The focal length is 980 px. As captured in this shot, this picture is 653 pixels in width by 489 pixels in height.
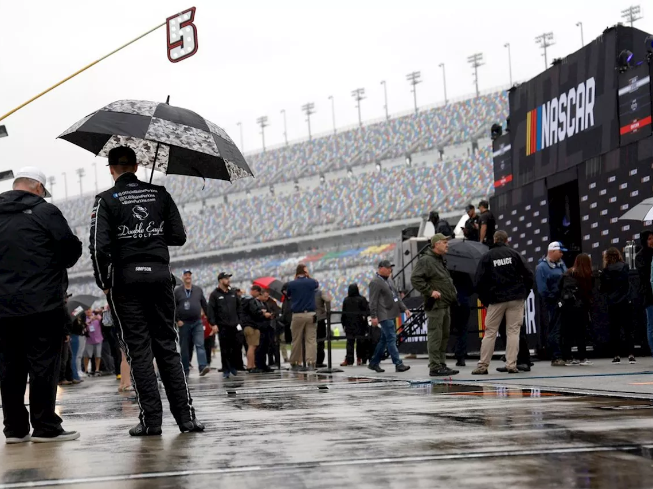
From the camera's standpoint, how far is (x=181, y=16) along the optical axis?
17557 millimetres

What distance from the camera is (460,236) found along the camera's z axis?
67.9 feet

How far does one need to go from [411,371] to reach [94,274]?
8.04m

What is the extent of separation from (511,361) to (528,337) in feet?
11.2

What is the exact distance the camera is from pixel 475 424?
542cm

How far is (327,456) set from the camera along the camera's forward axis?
4.27m

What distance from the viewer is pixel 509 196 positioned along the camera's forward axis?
62.2ft

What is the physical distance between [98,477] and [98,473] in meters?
0.15

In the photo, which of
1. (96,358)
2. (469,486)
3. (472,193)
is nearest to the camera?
(469,486)

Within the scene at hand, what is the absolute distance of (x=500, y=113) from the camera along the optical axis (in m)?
70.0

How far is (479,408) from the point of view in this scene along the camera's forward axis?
6.46 metres

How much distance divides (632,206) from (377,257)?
175 ft

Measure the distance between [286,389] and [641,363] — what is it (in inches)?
197

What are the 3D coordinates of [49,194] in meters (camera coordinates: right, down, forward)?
(-1.84, -0.33, 6.51)

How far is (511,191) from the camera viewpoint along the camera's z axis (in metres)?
18.9

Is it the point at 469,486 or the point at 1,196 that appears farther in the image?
the point at 1,196

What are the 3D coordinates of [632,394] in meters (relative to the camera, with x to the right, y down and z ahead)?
(2.25, 1.11, 7.18)

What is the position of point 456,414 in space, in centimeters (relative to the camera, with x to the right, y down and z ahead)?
(81, 106, 610)

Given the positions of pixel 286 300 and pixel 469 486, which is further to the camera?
pixel 286 300

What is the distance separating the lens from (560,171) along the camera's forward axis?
16883 millimetres

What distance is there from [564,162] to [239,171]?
1120cm

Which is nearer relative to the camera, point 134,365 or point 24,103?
point 134,365

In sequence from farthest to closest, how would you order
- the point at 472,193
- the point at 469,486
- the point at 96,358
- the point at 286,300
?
the point at 472,193 → the point at 96,358 → the point at 286,300 → the point at 469,486
